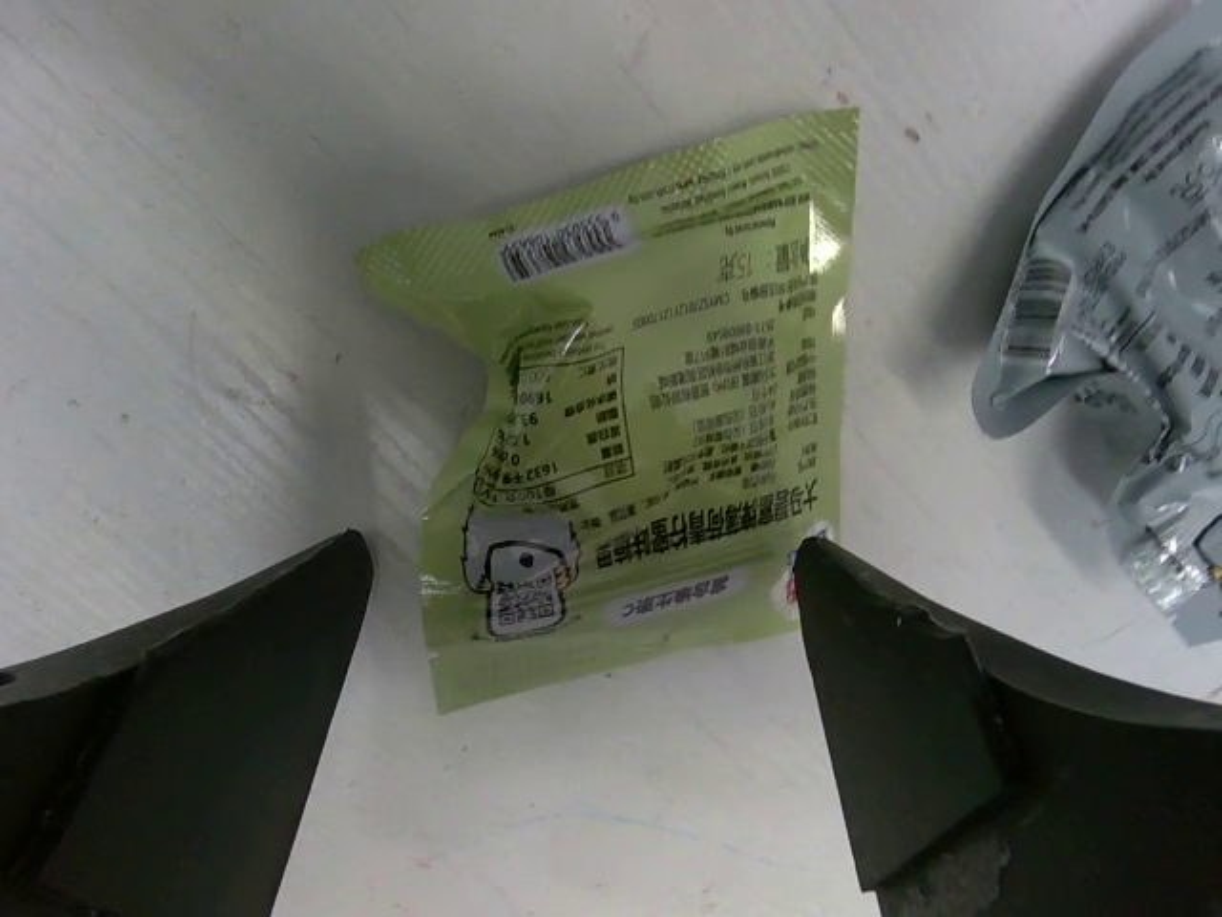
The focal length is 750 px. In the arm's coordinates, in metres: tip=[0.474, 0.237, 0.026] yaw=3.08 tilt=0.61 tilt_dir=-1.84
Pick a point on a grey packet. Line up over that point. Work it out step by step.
Grey packet: at (1114, 304)
Going straight down, the gripper lands at: (579, 553)
Error right in the picture ≈ 0.094 m
Error up in the picture ≈ 0.050 m
Picture right, in the arm's axes = (cos(yaw), sin(yaw)) = (cos(3.08), sin(3.08)) = (-0.998, 0.062)
Picture up, in the arm's axes = (-sin(yaw), cos(yaw)) = (-0.062, -0.998)
Move = error right · picture right + error up · picture up = 0.094 · (-0.998, 0.062) + 0.050 · (-0.062, -0.998) = (-0.097, -0.044) m
Goal = tip + move = (0.474, 0.237) + (-0.097, -0.044) = (0.377, 0.193) m
Length of the move = √((-0.097)² + (-0.044)²) = 0.107 m
Already lined up (within 0.02 m)? 0.107 ≥ 0.02, so no
